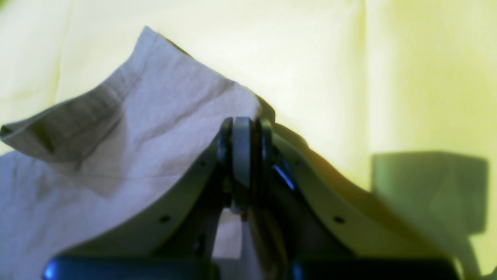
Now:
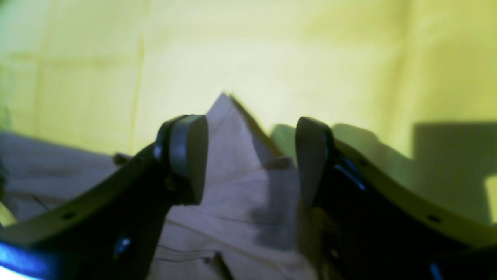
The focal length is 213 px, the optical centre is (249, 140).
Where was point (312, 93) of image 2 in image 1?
[261, 85]
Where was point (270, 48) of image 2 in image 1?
[204, 51]
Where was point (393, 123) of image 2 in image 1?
[366, 91]
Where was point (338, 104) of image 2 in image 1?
[294, 88]
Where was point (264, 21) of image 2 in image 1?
[193, 28]
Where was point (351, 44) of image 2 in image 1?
[290, 24]
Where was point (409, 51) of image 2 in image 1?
[354, 12]
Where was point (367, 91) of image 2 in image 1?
[324, 65]
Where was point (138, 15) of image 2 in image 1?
[59, 56]
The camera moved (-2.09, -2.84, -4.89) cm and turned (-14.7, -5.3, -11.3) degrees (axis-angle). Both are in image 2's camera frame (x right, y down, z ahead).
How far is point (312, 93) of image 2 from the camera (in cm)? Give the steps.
Match in image 1: (261, 85)
Lens distortion: small
With the camera's turn undone = (261, 85) rotated by (14.7, 5.3, 11.3) degrees = (301, 26)
Disparity in y = 26 - 93 = -67 px
Pixels from centre = 26 - 140 = -114 px
Depth = (focal length · move down - pixels from centre · move ahead) / disparity = (213 · (-2.84) - (-114) · (-4.89)) / (-67) = (-604.92 - 557.46) / (-67) = -1162.38 / (-67) = 17.3 cm
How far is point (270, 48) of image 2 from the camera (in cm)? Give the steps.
Match in image 1: (204, 51)
Lens distortion: small
With the camera's turn undone = (204, 51) rotated by (14.7, 5.3, 11.3) degrees = (245, -27)
Disparity in y = -27 - 48 = -75 px
Pixels from centre = -27 - 140 = -167 px
Depth = (focal length · move down - pixels from centre · move ahead) / disparity = (213 · (-2.84) - (-167) · (-4.89)) / (-75) = (-604.92 - 816.63) / (-75) = -1421.55 / (-75) = 19.0 cm
